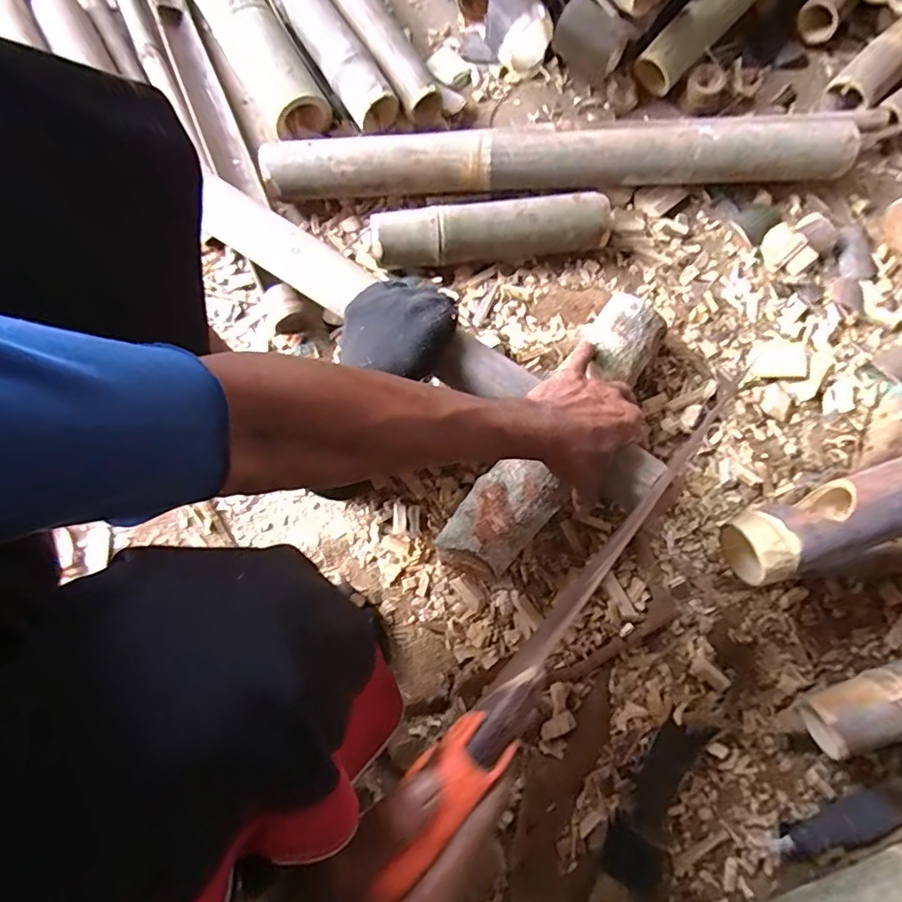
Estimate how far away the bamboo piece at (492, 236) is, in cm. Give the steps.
Edges: (371, 243), (612, 220)
Physical size ≈ 27.5 cm
Size in pixels = √((612 - 371)² + (243 - 220)²) = 242 px
Focal length ≈ 540 px
Depth = focal length × physical size / size in pixels = 540 × 27.5 / 242 = 61.4 cm
